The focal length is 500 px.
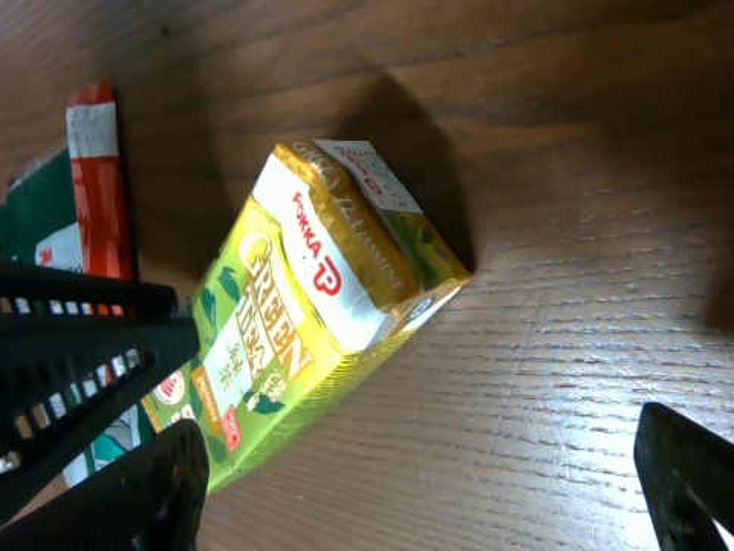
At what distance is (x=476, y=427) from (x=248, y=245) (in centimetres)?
8.7

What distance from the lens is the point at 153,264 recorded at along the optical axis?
0.817 ft

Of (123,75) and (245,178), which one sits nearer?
(245,178)

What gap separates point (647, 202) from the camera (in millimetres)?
110

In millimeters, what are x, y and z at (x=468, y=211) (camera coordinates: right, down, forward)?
(29, -18, 139)

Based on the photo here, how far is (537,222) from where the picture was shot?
127 millimetres

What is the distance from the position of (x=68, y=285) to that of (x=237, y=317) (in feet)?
0.26

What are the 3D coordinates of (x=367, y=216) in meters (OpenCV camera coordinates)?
(0.000, -0.015, 0.124)

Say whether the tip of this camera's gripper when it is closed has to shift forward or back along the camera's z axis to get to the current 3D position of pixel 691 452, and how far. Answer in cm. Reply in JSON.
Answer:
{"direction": "back", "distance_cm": 2.3}

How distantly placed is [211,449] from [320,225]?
0.10 meters

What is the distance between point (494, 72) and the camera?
0.13 meters

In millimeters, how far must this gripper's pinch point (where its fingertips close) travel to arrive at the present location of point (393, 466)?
88

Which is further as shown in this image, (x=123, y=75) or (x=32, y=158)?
(x=32, y=158)

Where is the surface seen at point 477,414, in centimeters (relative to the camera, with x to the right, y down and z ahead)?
(3.4, 4.2, 15.0)

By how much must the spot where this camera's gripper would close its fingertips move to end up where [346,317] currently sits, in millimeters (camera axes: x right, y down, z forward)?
(-12, -24, 25)

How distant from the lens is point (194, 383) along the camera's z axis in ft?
0.60

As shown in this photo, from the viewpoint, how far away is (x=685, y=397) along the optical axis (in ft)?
0.37

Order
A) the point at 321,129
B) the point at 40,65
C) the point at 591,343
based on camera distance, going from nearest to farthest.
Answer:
the point at 591,343
the point at 321,129
the point at 40,65

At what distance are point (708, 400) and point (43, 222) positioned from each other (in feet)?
1.11

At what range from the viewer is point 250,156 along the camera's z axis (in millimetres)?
192

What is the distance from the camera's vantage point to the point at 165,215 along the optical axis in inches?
9.23

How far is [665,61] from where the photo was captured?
10.2cm

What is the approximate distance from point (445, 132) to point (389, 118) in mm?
20

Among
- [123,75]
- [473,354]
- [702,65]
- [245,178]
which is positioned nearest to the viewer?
[702,65]

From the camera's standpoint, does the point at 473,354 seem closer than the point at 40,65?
Yes

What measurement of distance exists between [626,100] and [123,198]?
0.23m

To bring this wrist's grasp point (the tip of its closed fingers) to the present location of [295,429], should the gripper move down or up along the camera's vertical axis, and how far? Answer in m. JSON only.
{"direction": "down", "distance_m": 0.019}
